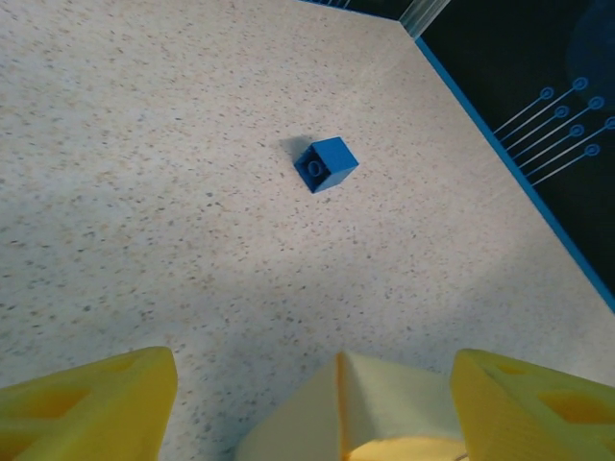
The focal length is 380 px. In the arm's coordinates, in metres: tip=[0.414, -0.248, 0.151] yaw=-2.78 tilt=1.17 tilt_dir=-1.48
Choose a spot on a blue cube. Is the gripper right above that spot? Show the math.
Blue cube: pixel (328, 160)
Where the gripper would land: (173, 429)
Offset right in the picture ≈ 0.075 m
Offset up in the picture ≈ 0.201 m
Picture right, in the arm's axes = (cos(yaw), sin(yaw)) = (cos(-2.78), sin(-2.78)) = (-0.935, -0.354)
Picture up, in the arm's axes = (-sin(yaw), cos(yaw)) = (0.354, -0.935)
Move = offset right · picture right + offset up · picture up = 0.075 · (-0.935, -0.354) + 0.201 · (0.354, -0.935) = (0.001, -0.214) m
New position = tip + move = (0.414, -0.248) + (0.001, -0.214) = (0.415, -0.462) m
Distance to move = √(0.001² + (-0.214)²) = 0.214 m
Lined up (within 0.02 m)? 0.214 ≥ 0.02, so no
